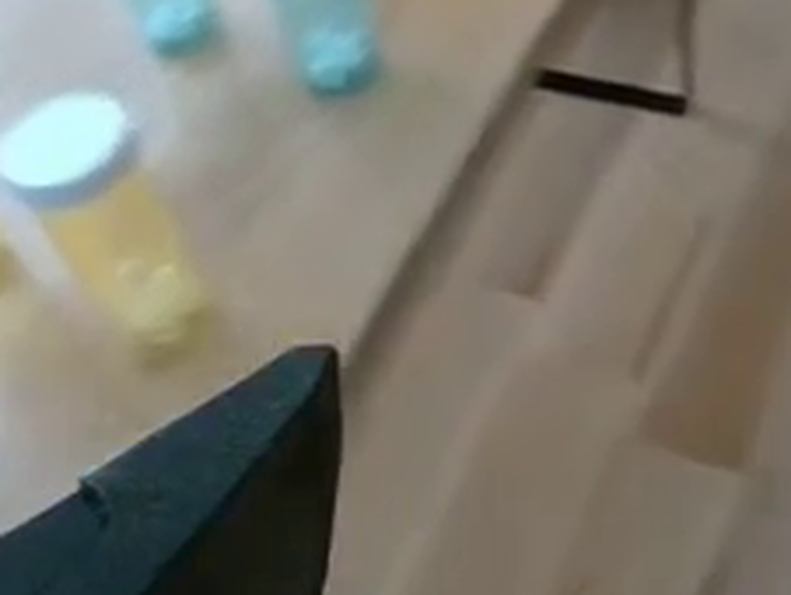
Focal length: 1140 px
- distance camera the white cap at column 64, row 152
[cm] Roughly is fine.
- The white cap at column 64, row 152 sits about 22 cm away.
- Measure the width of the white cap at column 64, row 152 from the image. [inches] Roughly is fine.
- Looks like 1 in.
